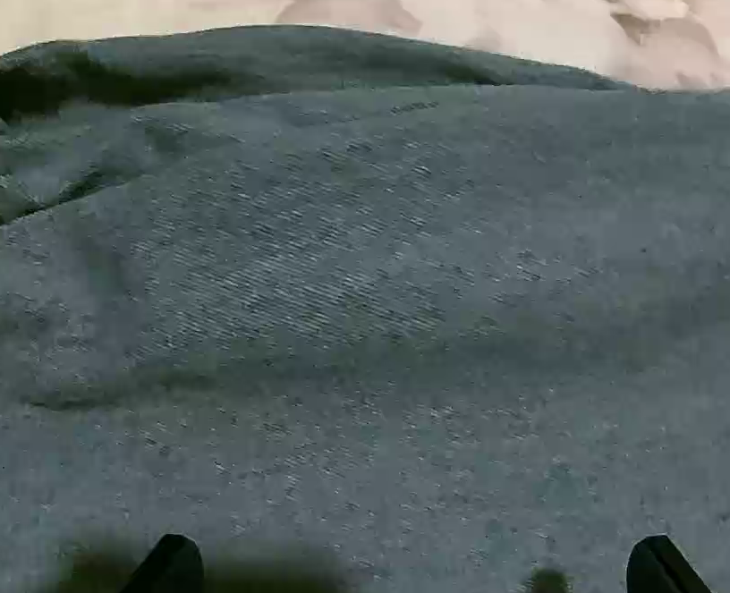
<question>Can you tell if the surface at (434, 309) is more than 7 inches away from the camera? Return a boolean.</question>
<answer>False</answer>
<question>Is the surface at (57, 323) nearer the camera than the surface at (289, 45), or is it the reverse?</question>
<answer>surface at (57, 323)</answer>
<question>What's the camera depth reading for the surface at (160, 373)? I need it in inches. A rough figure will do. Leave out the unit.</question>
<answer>5</answer>
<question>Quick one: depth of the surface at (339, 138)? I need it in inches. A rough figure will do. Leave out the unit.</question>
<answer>5</answer>
